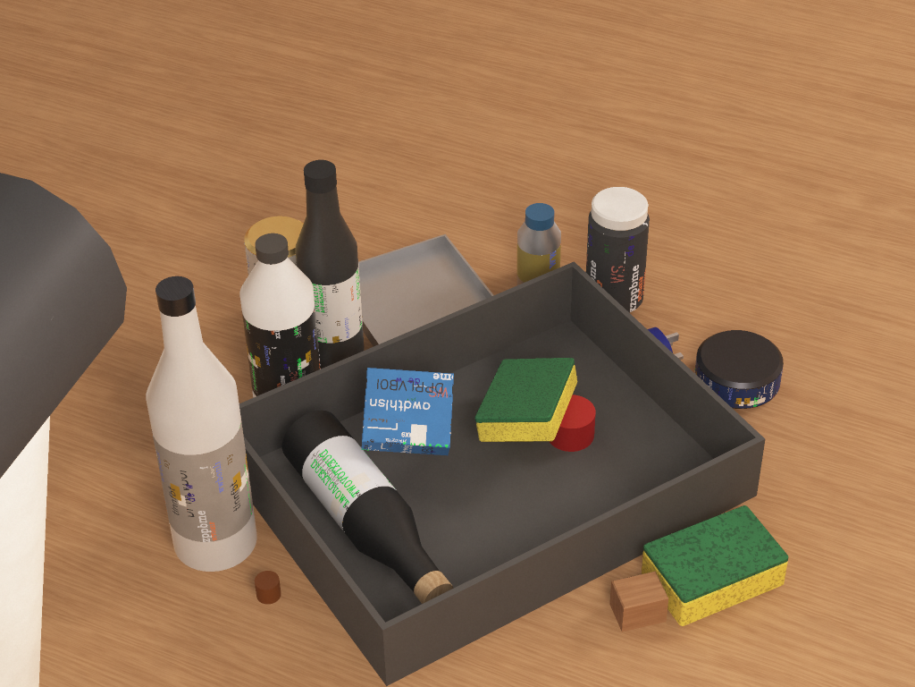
The image puts the cap at 267,587 at a depth of 1.50 metres.
Between the cap at 267,587 and the can at 740,368, the distance is 0.51 metres.
The distance of the box at 407,411 from the spot at 585,322 is about 0.27 metres.
The estimated depth of the bottle at 538,243 from the camera is 1.77 metres.
The 3D distance between the spot at 807,546 and the bottle at 538,243 comes to 0.43 metres.
The estimated distance from the spot at 650,452 to the spot at 38,170 is 0.82 metres.
Comparing how far the spot at 650,452 and the spot at 38,170 are from the camera, the nearer is the spot at 650,452.
